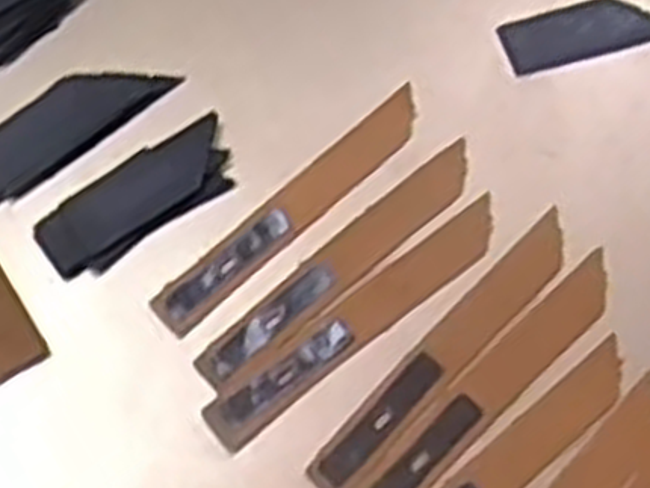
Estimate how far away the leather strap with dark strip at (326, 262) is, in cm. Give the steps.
Edge pixels: (202, 377), (466, 158)
True size ≈ 12.0 cm
Size in the image = √((466 − 202)² + (377 − 158)²) = 343 px
Focal length ≈ 1210 px
Distance from the camera = focal length × true size / size in the image = 1210 × 12.0 / 343 = 42.3 cm
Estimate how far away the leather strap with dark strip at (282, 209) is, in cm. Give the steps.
Edge pixels: (162, 322), (414, 104)
True size ≈ 12.0 cm
Size in the image = √((414 − 162)² + (322 − 104)²) = 333 px
Distance from the camera = focal length × true size / size in the image = 1210 × 12.0 / 333 = 43.6 cm
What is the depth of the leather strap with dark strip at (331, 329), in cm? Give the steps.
Edge pixels: (214, 433), (491, 214)
True size ≈ 12.1 cm
Size in the image = √((491 − 214)² + (433 − 214)²) = 353 px
Distance from the camera = focal length × true size / size in the image = 1210 × 12.1 / 353 = 41.5 cm
